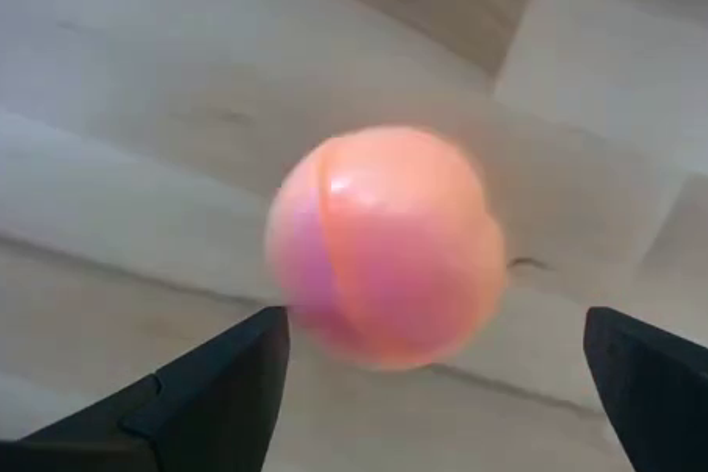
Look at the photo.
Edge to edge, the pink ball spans 2.4 inches.
